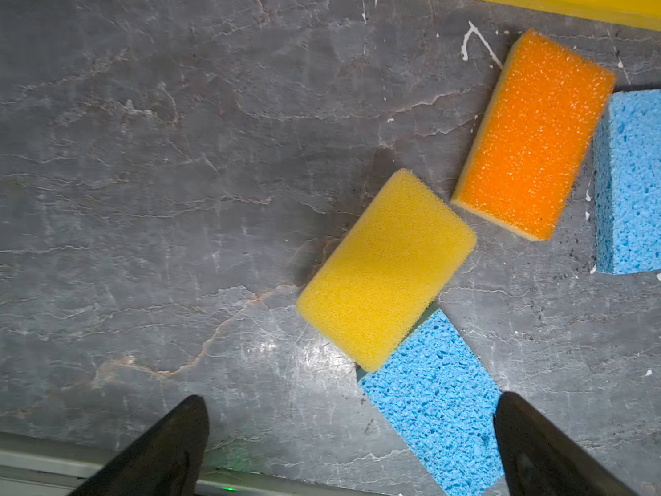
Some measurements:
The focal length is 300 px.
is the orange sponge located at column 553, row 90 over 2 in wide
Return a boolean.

true

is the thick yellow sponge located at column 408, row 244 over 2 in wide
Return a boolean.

true

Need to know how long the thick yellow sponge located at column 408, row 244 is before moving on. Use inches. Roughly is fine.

4 in

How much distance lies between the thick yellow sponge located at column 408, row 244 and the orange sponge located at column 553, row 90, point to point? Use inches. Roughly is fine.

5 in

